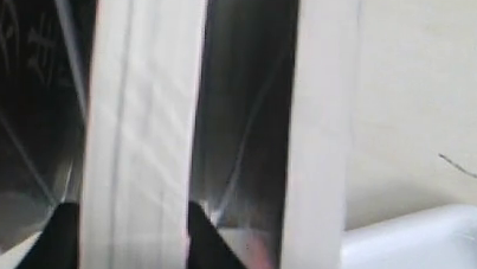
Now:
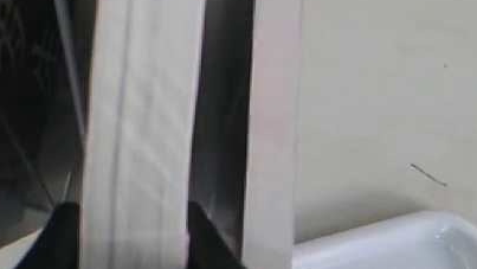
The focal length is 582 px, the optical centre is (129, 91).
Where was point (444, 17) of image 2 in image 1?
out of view
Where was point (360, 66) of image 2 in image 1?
[385, 48]
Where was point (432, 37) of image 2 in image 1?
[464, 16]
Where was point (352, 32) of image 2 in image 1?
[377, 11]
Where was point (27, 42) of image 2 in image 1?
[22, 28]
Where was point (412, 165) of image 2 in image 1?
[440, 155]
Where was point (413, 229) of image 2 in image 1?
[440, 224]
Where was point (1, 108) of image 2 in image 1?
out of view
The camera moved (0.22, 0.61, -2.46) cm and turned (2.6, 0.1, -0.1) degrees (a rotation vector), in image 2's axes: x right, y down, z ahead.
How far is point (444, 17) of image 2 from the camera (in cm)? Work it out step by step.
In image 1: out of view, so can't triangulate
Estimated depth ~ 33.5 cm
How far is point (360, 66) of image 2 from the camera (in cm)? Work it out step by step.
In image 1: (385, 48)
Lens distortion: small
Corrected for the turn = (385, 48) rotated by (-2.6, -0.1, 0.1) degrees = (383, 75)
Disparity in x = 383 - 360 = 23 px
Pixels from centre = 383 - 129 = 254 px
Depth = (focal length * move right - pixels from centre * move ahead) / disparity = (582 * 0.22 - 254 * (-2.46)) / 23 = (128.04 - (-624.84)) / 23 = 752.88 / 23 = 32.7 cm
